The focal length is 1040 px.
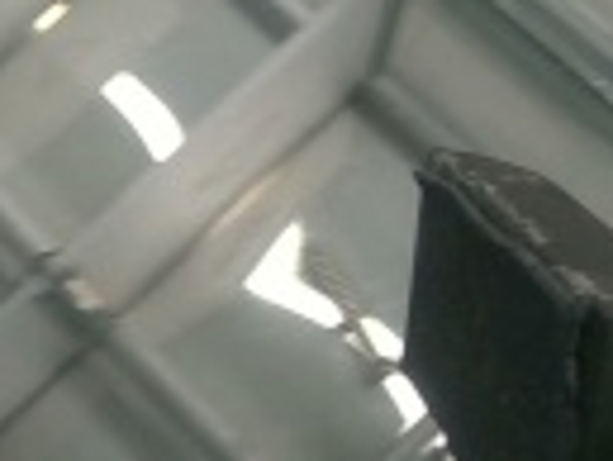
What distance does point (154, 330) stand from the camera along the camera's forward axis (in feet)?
0.539

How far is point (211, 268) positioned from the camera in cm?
16.8

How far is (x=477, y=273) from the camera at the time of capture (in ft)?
0.305

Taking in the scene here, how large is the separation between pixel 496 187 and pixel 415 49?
85 mm

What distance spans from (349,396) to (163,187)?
0.163 ft

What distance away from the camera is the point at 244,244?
16.9cm

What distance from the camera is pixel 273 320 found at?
0.166 meters

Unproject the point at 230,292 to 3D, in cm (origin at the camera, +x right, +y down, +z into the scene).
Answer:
(-1.3, 1.0, 16.7)

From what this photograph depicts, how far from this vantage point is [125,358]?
0.534 ft

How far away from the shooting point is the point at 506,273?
8.8cm

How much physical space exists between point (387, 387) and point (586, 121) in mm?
54

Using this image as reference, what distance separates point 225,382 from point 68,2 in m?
0.072

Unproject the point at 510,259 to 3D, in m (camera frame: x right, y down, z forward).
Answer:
(0.016, 0.002, 0.087)

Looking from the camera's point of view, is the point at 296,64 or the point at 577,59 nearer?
the point at 296,64

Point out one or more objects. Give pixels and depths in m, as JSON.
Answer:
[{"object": "screw", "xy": [344, 320], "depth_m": 0.167}]

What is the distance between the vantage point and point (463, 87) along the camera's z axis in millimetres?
178
